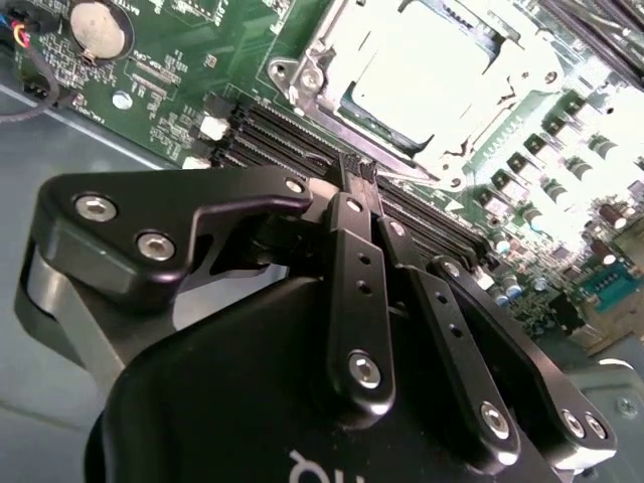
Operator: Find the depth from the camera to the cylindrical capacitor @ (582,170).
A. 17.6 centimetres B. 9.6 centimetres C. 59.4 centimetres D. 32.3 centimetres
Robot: A
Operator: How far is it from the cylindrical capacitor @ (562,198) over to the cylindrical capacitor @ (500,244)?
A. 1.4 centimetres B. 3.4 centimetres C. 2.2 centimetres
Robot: B
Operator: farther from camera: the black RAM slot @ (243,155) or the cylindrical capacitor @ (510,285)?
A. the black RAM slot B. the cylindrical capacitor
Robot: B
